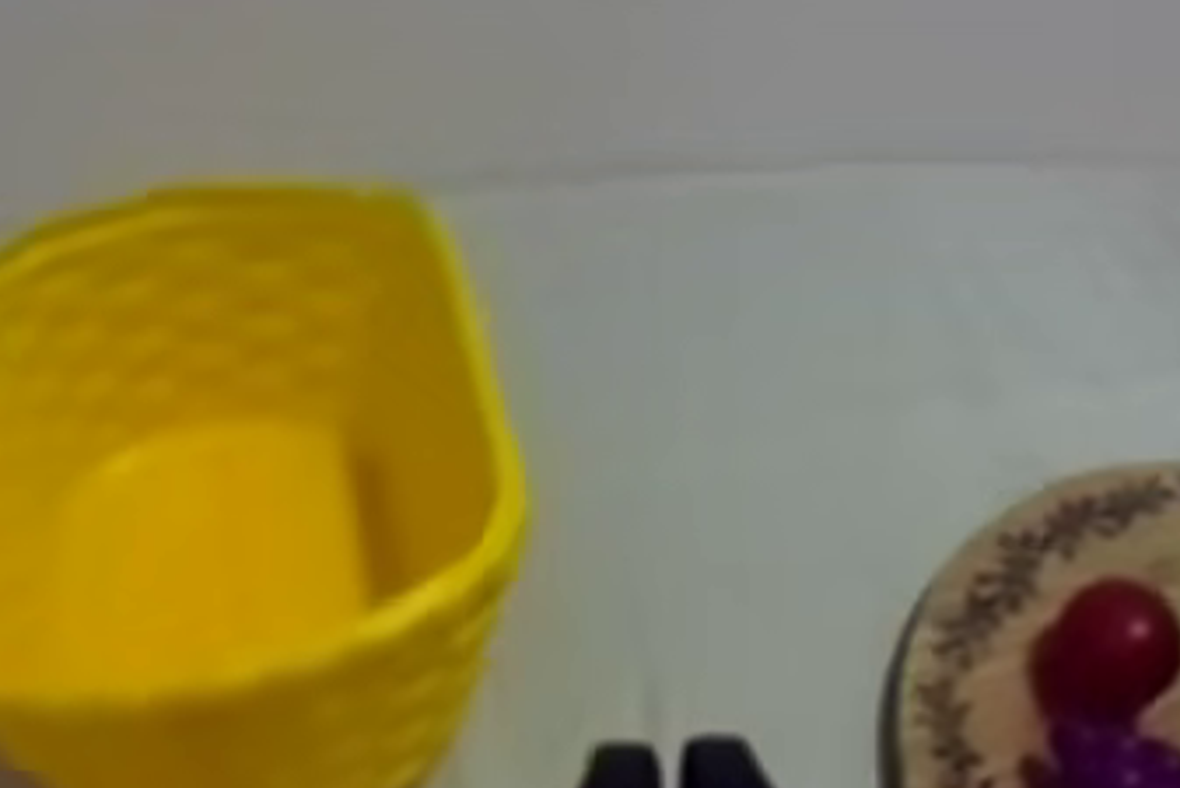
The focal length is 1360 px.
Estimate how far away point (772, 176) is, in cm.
74.2
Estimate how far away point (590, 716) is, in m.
0.48
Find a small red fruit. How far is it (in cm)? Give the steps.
Position in the image: (1104, 663)
Endpoints: (1049, 713), (1163, 599)
Size in the image = √((1163 − 1049)² + (713 − 599)²) = 161 px
True size ≈ 6.0 cm
Depth = focal length × true size / size in the image = 1360 × 6.0 / 161 = 50.7 cm
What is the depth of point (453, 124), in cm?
67.9
